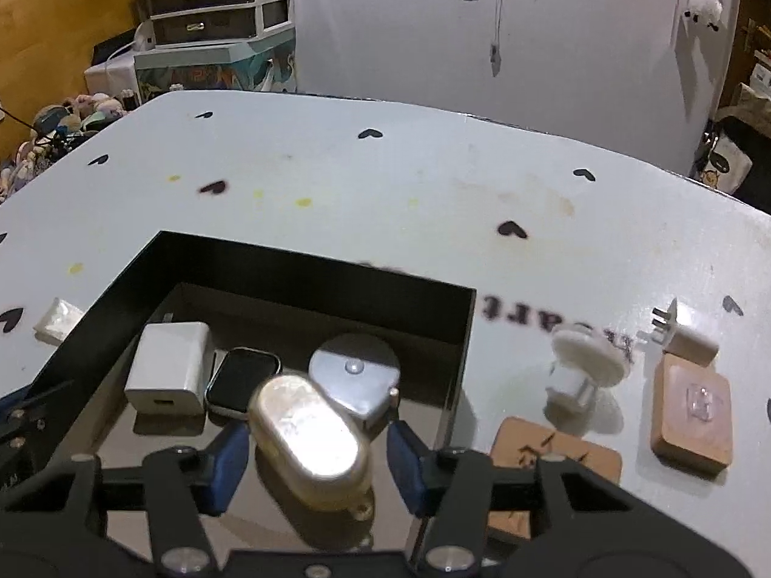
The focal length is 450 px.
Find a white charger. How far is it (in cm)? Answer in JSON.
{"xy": [171, 368], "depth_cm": 24.2}
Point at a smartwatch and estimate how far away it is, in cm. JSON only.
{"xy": [242, 380], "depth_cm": 25.3}
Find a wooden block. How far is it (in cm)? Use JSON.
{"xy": [691, 423], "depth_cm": 20.2}
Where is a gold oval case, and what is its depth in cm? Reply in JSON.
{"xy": [309, 441], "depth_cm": 19.6}
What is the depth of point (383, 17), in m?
0.944
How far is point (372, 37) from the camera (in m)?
0.991
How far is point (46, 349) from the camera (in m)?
0.295
